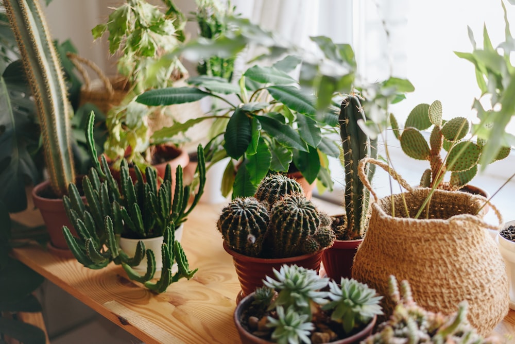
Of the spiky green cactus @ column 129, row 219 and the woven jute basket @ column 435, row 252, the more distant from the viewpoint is the spiky green cactus.
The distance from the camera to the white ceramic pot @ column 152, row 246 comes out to 1.36m.
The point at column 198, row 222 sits 1.64m from the camera.
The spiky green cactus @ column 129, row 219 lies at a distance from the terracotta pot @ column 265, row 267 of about 0.30m.
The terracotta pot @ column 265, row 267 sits 1.14m from the camera.
